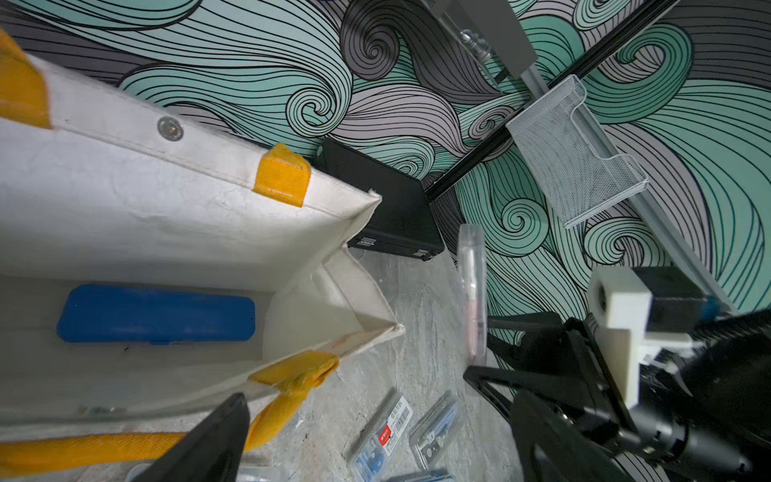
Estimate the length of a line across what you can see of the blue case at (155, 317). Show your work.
Physical size: about 5.1 cm
Edge pixels: (155, 344), (156, 289)
Size in the image = sqrt((156 - 155)^2 + (344 - 289)^2) = 55 px
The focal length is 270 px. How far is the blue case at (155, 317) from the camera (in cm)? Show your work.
Depth = focal length * physical size / size in the image = 270 * 5.1 / 55 = 25.0 cm
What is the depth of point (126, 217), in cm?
17.9
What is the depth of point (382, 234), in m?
0.512
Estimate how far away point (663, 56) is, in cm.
53.4
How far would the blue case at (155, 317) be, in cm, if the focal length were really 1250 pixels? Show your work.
Depth = focal length * physical size / size in the image = 1250 * 5.1 / 55 = 115.9 cm
